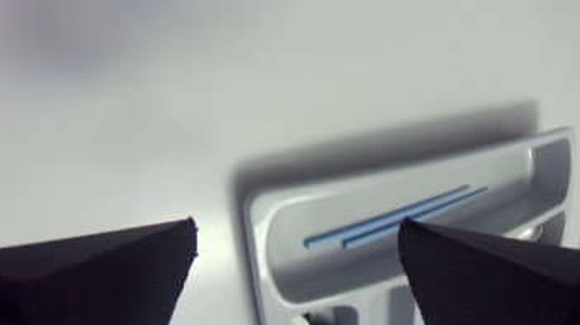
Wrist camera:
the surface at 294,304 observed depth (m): 0.241
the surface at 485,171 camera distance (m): 0.346
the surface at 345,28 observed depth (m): 0.263
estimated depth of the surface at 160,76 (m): 0.218
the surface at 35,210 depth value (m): 0.198
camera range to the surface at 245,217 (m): 0.230
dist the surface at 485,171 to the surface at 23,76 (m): 0.403
